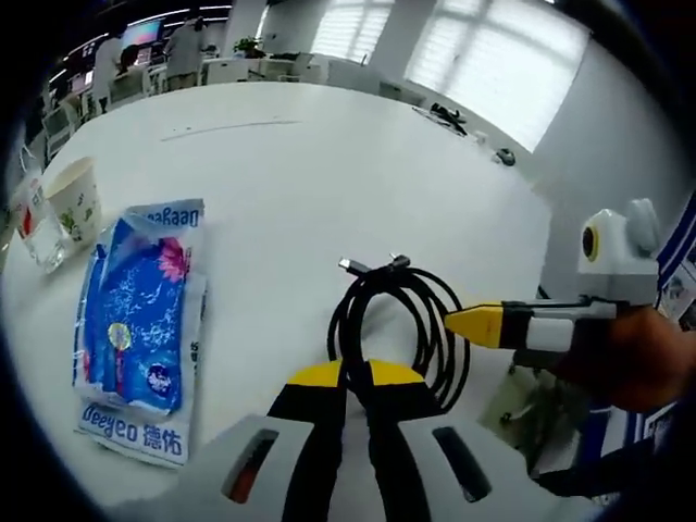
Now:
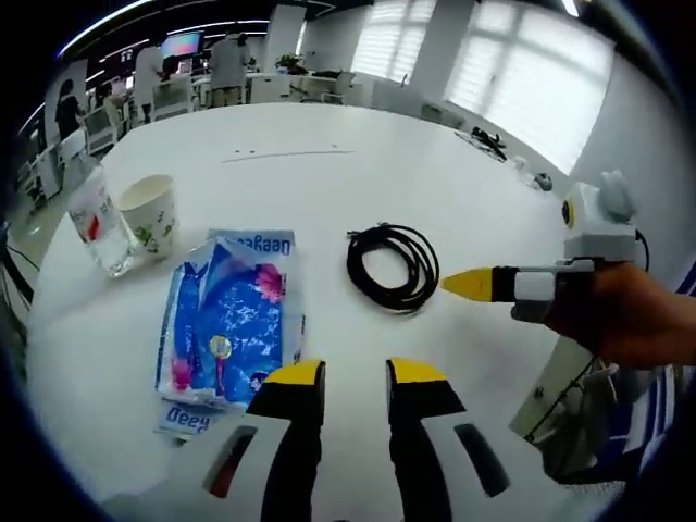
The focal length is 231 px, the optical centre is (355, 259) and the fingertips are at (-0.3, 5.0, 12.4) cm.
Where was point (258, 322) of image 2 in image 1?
[157, 306]
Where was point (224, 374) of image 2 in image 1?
[123, 368]
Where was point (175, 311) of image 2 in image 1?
[86, 300]
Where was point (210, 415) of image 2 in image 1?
[114, 414]
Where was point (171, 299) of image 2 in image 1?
[84, 287]
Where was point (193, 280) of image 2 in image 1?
[102, 263]
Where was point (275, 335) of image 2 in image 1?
[173, 320]
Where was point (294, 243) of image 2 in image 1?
[203, 212]
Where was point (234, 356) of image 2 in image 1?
[133, 346]
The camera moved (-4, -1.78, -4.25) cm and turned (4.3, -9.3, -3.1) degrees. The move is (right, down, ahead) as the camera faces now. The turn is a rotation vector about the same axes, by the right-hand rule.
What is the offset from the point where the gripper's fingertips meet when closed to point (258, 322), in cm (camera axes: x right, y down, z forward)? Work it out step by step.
Match in image 1: (157, 306)
Lens distortion: too large to triangulate
Estimated depth ≈ 17.5 cm
Right of the camera ≈ -8.1 cm
Down from the camera ≈ 5.3 cm
Offset = (right, down, depth) − fingertips = (-8.1, 5.3, 17.5) − (-0.3, 5.0, 12.4) = (-7.8, 0.3, 5.1) cm
Between the fingers? no
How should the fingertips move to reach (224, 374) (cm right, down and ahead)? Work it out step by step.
Match in image 1: (123, 368)
Lens distortion: too large to triangulate
Estimated depth ≈ 13.4 cm
Right of the camera ≈ -9.7 cm
Down from the camera ≈ 8.5 cm
Offset = (right, down, depth) − fingertips = (-9.7, 8.5, 13.4) − (-0.3, 5.0, 12.4) = (-9.4, 3.5, 1.0) cm
Between the fingers? no
